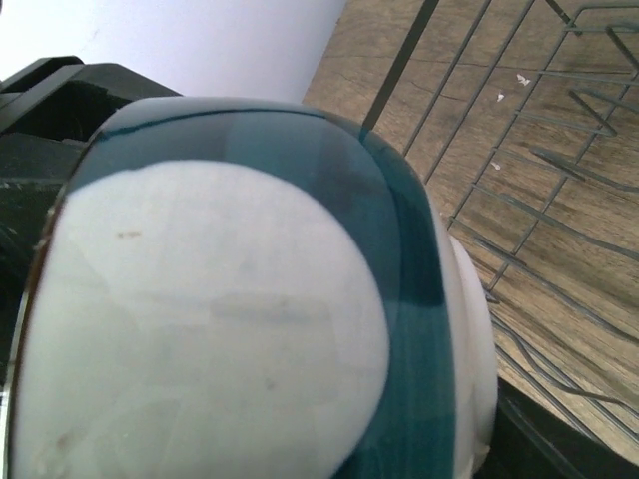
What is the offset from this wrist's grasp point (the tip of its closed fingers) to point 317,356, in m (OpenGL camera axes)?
(-0.002, 0.017, 0.038)

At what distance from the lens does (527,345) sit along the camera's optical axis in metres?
0.250

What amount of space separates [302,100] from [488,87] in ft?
1.397

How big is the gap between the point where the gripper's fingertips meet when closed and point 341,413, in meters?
0.040

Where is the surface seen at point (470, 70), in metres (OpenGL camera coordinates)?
(0.139, 0.153, -0.350)

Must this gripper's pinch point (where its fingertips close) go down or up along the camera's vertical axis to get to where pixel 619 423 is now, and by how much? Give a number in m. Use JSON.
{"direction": "down", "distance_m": 0.063}

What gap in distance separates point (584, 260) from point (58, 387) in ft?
0.890

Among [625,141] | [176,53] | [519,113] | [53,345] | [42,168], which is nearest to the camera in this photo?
[53,345]

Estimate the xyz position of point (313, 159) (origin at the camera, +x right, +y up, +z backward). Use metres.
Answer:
(-0.001, 0.015, -0.071)

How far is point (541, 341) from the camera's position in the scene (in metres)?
0.245

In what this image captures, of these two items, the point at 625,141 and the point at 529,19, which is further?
the point at 529,19

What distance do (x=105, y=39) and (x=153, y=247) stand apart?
635 millimetres

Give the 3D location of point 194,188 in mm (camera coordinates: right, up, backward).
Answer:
(-20, 8, -63)

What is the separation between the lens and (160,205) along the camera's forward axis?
0.061 meters

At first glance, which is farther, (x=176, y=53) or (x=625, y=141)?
(x=176, y=53)

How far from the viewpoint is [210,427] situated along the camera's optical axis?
0.053 meters

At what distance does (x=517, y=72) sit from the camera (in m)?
0.309

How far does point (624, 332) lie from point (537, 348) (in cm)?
4.9

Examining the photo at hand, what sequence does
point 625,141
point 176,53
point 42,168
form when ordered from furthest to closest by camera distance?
point 176,53, point 625,141, point 42,168

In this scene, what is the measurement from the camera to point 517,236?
0.905ft

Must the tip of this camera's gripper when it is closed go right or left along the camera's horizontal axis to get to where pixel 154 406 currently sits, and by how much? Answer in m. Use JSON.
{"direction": "left", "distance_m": 0.023}

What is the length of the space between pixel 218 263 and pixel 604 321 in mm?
243

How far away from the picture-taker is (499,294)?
276 millimetres

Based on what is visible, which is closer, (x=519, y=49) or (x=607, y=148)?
(x=607, y=148)

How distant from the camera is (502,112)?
31.2cm

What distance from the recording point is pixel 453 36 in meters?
0.380

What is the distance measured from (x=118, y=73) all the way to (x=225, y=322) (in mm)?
105
